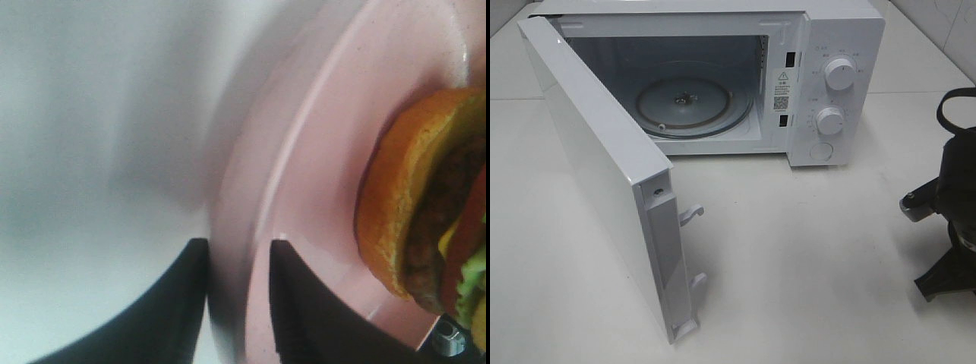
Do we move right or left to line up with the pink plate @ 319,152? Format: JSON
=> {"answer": "right"}
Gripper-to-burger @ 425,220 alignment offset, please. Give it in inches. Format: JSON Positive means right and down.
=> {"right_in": 2.7, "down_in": -0.1}
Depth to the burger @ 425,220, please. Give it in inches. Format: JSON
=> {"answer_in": 5.7}
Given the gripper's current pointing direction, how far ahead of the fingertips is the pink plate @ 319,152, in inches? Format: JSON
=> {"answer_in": 1.5}
